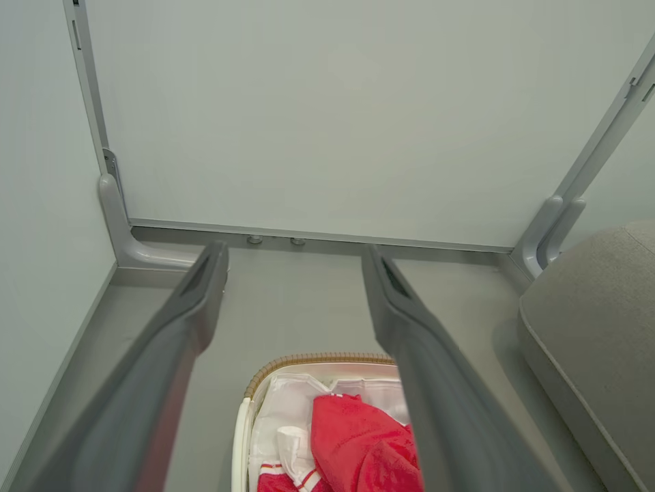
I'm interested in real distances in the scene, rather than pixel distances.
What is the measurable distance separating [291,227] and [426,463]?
69.2cm

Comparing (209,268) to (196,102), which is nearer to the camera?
(209,268)

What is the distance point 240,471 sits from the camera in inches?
12.08

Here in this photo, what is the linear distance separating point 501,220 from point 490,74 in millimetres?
353

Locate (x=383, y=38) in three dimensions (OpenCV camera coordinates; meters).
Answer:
(0.091, -0.335, 0.532)

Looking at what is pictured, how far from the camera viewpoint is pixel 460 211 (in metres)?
0.79

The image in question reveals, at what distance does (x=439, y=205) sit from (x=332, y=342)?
0.39 meters

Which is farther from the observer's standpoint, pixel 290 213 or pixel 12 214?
pixel 290 213

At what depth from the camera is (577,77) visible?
24.87 inches

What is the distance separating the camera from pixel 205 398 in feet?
1.67

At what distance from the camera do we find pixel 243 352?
1.917ft

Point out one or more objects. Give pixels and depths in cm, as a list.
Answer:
- clothing (359,445): 38.7 cm

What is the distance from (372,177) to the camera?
2.284ft

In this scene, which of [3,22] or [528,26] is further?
[528,26]

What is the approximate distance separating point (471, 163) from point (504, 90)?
0.14 meters

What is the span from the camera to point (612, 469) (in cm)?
48.6

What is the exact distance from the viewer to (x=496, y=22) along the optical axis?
547 millimetres

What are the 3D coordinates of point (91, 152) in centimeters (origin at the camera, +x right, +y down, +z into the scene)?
(-34.5, -13.9, 44.0)
